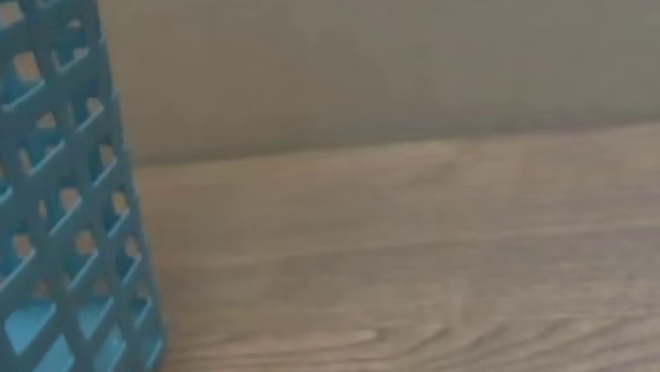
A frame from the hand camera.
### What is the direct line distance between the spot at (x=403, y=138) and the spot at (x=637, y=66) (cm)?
Close to 19.9 cm.

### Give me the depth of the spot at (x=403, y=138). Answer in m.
0.648 m, roughly.

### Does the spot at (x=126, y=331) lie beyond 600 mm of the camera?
no

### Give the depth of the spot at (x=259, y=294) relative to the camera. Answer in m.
Maybe 0.464 m.

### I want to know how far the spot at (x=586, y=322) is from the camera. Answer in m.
It's 0.375 m away.

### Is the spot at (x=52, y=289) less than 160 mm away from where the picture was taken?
no

